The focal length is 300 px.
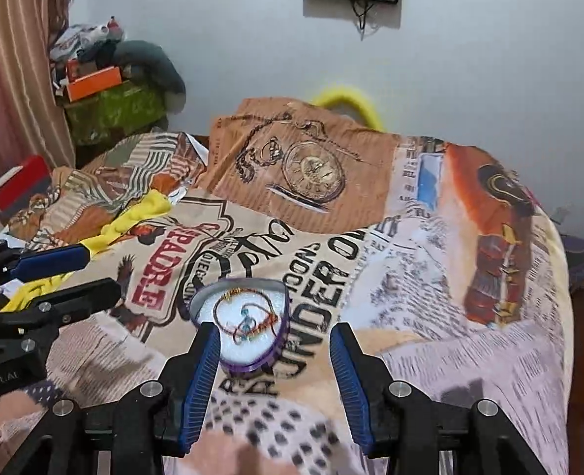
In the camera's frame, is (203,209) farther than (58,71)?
No

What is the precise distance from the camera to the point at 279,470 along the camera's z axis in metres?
0.17

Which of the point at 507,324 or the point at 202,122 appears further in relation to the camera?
the point at 202,122

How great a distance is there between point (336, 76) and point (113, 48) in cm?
110.1

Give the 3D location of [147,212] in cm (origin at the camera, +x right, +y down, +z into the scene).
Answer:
(-27.8, -5.2, 54.2)

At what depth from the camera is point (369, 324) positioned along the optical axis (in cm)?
29.1

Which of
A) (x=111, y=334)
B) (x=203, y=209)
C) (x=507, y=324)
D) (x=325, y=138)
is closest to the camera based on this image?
(x=111, y=334)

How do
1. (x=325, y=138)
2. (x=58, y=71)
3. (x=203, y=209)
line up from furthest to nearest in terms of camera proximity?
(x=58, y=71) → (x=325, y=138) → (x=203, y=209)

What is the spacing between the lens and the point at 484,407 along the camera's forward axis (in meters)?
0.06

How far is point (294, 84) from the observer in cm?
132.2

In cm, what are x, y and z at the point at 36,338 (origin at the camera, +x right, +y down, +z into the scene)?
(-10.9, 4.2, 9.1)

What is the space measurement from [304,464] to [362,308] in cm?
17.8

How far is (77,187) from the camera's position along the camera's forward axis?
30.84 inches

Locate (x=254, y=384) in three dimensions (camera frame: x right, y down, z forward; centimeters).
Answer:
(-3.4, 13.4, 25.5)

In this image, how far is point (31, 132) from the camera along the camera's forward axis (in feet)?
3.84

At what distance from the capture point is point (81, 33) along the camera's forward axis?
1.14 metres

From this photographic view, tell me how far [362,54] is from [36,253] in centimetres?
134.7

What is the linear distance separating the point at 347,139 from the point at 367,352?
53.9 cm

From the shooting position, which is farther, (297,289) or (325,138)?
(325,138)

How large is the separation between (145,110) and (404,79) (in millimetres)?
1330

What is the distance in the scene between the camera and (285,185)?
555 millimetres

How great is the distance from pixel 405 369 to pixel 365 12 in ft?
4.28

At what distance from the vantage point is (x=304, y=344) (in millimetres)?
289
